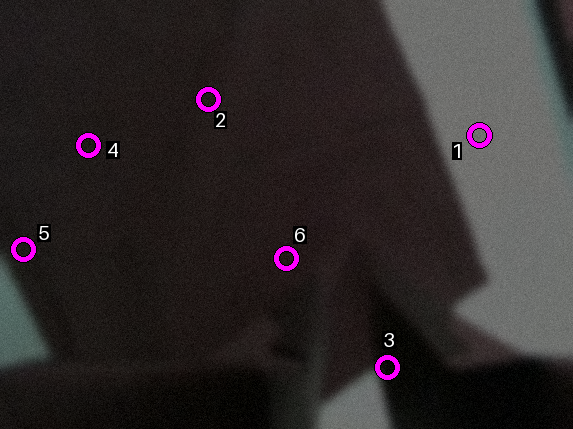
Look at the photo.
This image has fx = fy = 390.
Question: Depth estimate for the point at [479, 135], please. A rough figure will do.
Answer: 269 mm

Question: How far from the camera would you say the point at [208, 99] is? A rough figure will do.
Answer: 180 mm

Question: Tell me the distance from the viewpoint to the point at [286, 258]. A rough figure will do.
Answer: 184 mm

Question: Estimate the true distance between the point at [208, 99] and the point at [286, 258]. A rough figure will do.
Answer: 82 mm

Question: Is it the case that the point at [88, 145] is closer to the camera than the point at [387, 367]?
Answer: no

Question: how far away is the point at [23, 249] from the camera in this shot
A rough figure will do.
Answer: 140 mm

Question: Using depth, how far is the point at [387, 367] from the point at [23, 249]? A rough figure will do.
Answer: 130 mm

